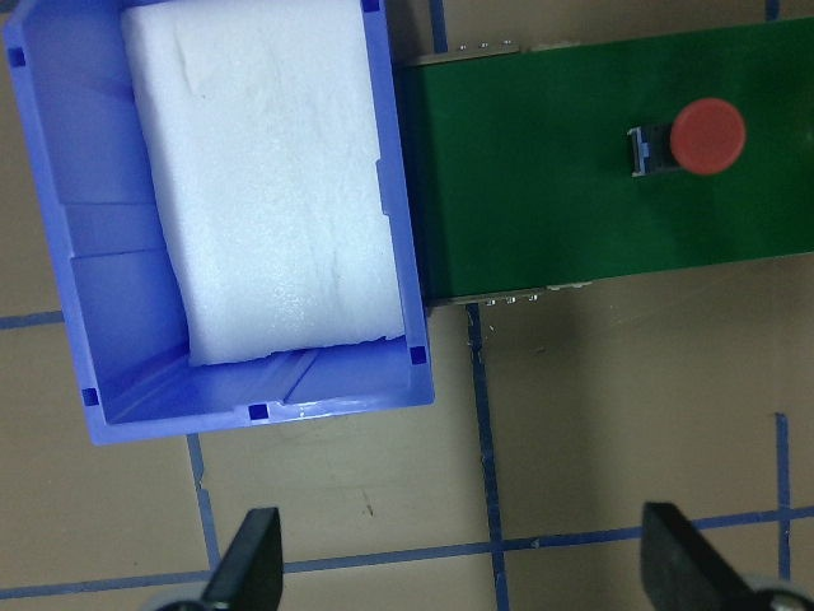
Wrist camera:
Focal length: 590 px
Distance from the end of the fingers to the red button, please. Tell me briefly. Distance from the fingertips to the red button: 27.1 cm.
